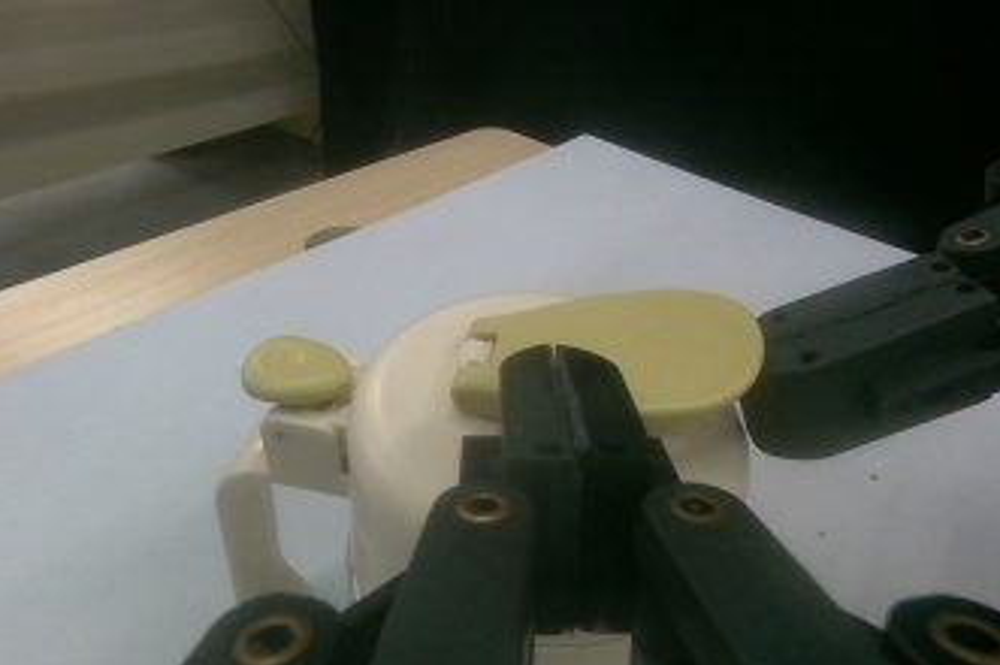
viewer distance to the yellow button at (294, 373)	132 mm
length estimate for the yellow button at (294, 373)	21 mm
